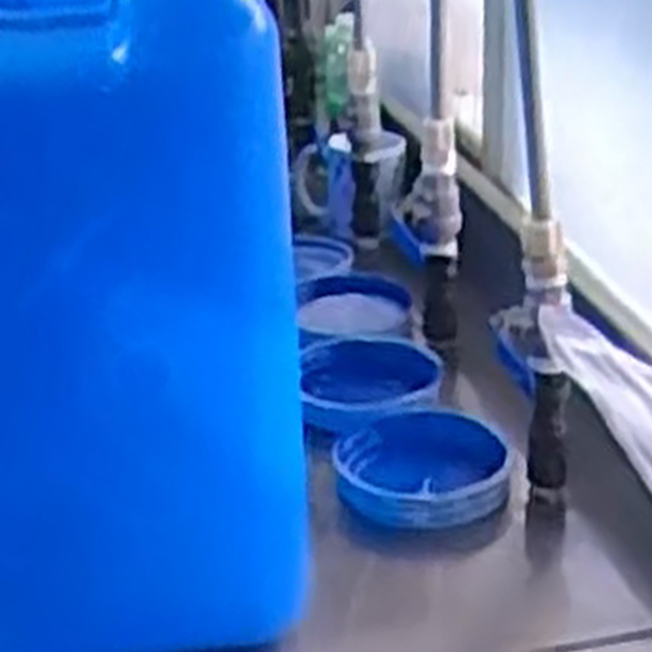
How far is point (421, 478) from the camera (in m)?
0.948
